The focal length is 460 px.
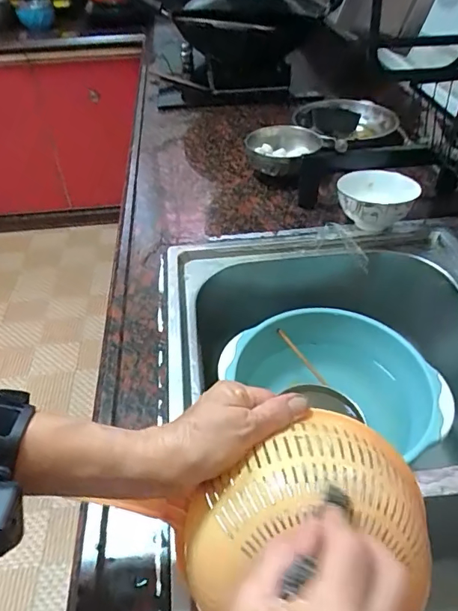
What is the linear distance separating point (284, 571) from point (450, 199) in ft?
2.40

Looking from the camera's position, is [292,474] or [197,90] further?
[197,90]

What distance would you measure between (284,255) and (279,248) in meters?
0.01

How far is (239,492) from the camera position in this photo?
0.958 feet

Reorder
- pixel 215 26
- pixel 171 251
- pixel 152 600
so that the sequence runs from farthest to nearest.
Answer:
pixel 215 26 > pixel 171 251 > pixel 152 600

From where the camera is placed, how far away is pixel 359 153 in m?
0.75

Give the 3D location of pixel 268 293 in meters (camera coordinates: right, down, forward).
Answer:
(0.069, -0.020, 0.802)

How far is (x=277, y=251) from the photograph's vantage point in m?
0.72

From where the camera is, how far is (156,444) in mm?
289

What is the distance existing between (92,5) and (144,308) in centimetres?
240.3

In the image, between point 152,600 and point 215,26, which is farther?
point 215,26

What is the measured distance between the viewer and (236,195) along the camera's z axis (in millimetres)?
857

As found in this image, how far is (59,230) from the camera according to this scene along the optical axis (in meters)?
2.41

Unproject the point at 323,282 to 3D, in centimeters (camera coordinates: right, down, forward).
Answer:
(16.1, -3.9, 77.9)

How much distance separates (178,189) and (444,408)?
61.0cm

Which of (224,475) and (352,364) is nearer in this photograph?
(224,475)

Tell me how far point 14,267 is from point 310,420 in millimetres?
2287

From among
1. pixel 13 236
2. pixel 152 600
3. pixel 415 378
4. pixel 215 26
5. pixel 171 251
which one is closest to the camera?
pixel 152 600

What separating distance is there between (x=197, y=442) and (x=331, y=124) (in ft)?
3.38

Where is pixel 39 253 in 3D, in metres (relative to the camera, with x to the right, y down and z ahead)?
(-0.972, -0.267, 2.351)

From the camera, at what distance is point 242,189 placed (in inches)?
34.32

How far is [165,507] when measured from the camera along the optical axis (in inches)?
13.50

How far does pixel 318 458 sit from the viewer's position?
292 mm
